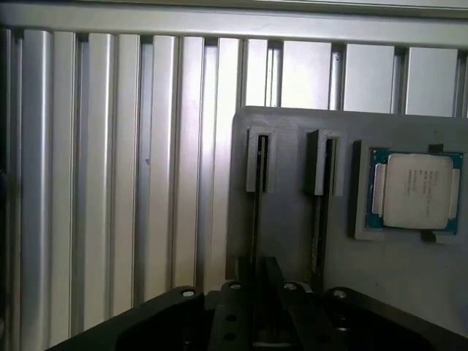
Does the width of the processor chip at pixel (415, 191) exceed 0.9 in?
yes
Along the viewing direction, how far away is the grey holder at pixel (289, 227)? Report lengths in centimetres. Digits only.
17.5
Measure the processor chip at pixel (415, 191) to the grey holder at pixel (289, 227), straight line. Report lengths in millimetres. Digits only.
74
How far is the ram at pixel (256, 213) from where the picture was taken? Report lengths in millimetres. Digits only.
171
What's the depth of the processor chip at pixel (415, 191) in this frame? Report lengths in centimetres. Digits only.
16.1
